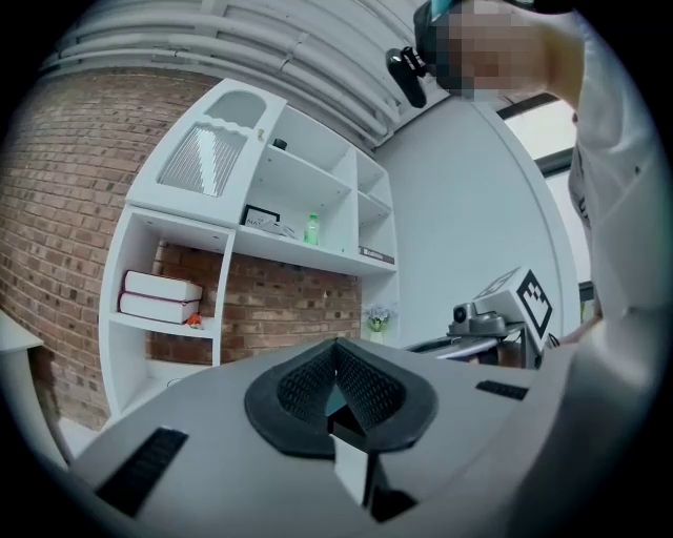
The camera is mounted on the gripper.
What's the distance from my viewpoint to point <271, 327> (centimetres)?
I'd say 64.7 cm.
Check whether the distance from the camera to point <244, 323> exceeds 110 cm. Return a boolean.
False
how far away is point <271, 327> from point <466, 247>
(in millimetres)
That's roughly 1087 mm.
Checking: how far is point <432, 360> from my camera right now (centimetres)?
6.4 cm, roughly.
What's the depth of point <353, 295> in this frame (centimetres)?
It's about 96.0 cm away.
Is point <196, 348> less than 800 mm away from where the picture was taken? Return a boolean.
True
